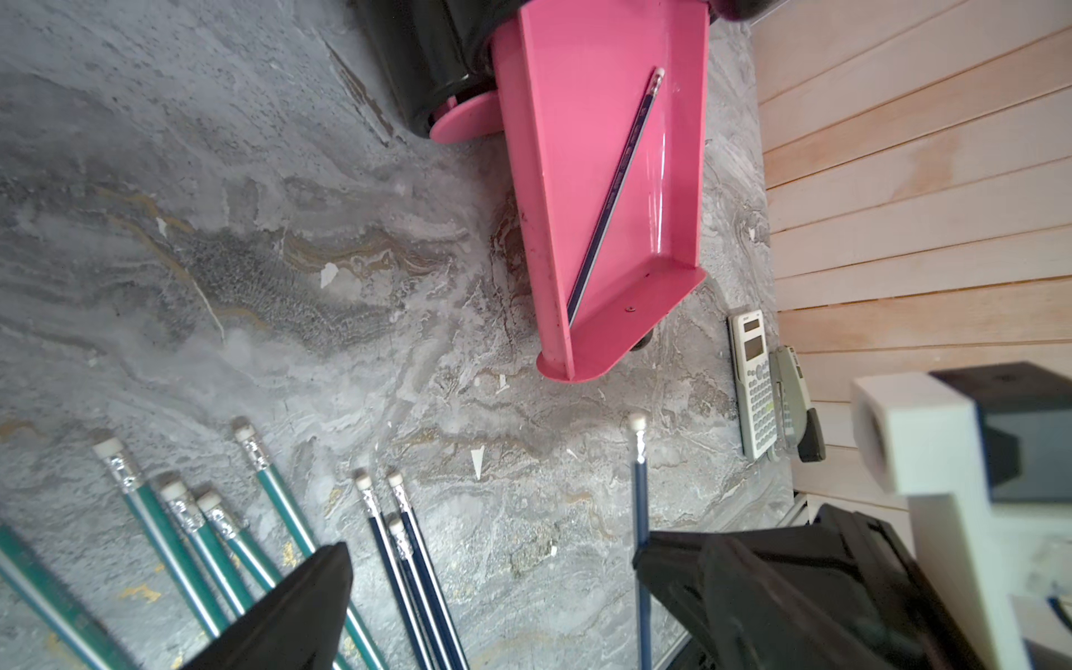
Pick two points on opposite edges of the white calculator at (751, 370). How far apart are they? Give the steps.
Actual size ~ 16.9 cm
Edge pixels: (745, 313), (762, 455)
Size in the image = sqrt((762 - 745)**2 + (455 - 313)**2) = 143 px
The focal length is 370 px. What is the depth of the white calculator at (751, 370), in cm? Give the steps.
Depth = focal length * actual size / size in the image = 370 * 16.9 / 143 = 43.7 cm
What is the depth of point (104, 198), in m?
0.140
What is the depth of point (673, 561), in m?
0.160
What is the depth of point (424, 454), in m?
0.212
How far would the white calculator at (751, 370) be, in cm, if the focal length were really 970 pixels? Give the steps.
Depth = focal length * actual size / size in the image = 970 * 16.9 / 143 = 114.6 cm
